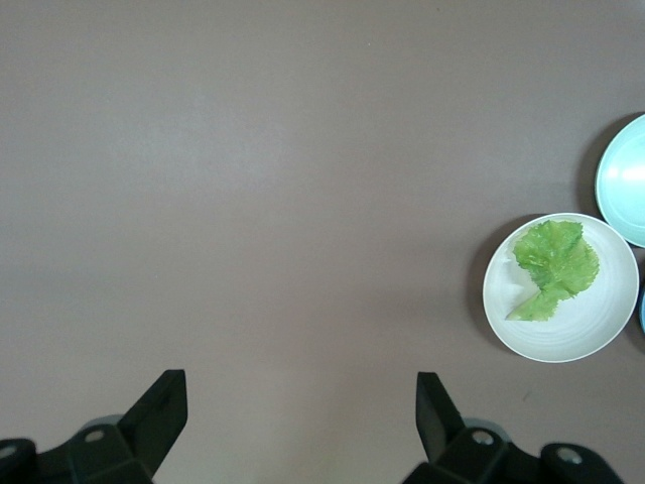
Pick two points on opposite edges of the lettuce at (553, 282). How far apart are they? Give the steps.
Real size ≈ 14.6 cm
Edges: (551, 317), (559, 222)
Apparent size = √((559 - 551)² + (317 - 222)²) = 95 px
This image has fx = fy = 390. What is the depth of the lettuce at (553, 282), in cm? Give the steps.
Depth = focal length × real size / apparent size = 390 × 14.6 / 95 = 59.9 cm
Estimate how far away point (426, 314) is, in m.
0.608
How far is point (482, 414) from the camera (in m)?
0.630
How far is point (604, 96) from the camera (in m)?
0.556
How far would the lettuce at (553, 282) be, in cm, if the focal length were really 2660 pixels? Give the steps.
Depth = focal length × real size / apparent size = 2660 × 14.6 / 95 = 408.8 cm
